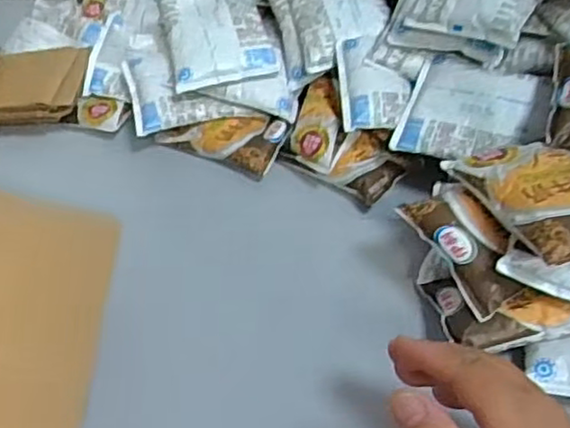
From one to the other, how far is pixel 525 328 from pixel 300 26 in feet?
1.124

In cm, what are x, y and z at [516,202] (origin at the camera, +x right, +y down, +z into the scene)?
(14.6, -0.7, 43.6)

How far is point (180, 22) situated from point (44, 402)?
396 millimetres

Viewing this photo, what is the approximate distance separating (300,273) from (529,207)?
0.673 feet

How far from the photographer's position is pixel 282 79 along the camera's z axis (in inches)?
25.71

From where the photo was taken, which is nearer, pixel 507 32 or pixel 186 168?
pixel 507 32

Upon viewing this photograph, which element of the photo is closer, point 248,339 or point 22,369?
point 22,369

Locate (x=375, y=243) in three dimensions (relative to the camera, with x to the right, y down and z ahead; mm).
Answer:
(74, 24, 566)

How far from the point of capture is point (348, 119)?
578mm

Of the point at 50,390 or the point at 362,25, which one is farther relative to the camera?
the point at 362,25

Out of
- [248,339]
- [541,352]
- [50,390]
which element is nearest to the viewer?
[50,390]

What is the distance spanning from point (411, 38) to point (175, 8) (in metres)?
0.234

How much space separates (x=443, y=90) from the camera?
1.851 feet

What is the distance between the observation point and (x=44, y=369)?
399 millimetres

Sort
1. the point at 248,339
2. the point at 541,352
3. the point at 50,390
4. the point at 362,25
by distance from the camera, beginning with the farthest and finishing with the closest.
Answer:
the point at 362,25 → the point at 248,339 → the point at 541,352 → the point at 50,390

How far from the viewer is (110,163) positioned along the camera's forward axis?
0.656 metres

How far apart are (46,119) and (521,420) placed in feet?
1.708

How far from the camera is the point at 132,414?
459mm

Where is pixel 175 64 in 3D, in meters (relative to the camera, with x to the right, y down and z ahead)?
(-0.102, -0.138, 0.641)

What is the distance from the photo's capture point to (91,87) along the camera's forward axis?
698mm

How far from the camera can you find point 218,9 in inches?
26.13

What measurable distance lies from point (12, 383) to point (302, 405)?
0.589 feet

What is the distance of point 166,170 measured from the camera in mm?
651
